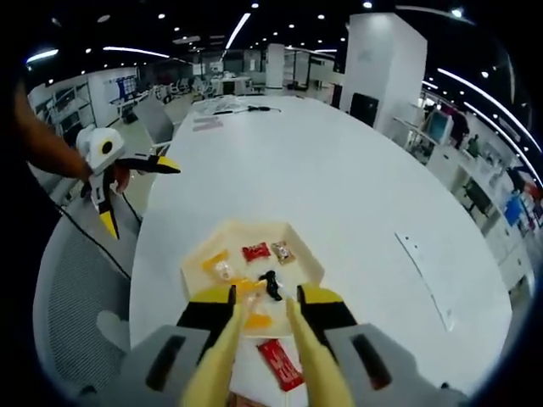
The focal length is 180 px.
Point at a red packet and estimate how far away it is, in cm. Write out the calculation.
Location: (254, 253)
Edges: (242, 255), (268, 249)
Span in pixels = √((268 - 242)² + (255 - 249)²) = 27 px
Real span ≈ 4.4 cm
Distance from the camera = focal length · real span / span in pixels = 180 · 4.4 / 27 = 29.3 cm
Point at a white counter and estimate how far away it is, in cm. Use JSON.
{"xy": [339, 187], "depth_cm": 45.6}
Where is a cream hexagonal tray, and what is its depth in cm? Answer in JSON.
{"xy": [310, 260], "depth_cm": 27.3}
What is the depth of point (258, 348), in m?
0.19
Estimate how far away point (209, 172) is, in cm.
48.1
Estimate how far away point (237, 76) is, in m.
4.72
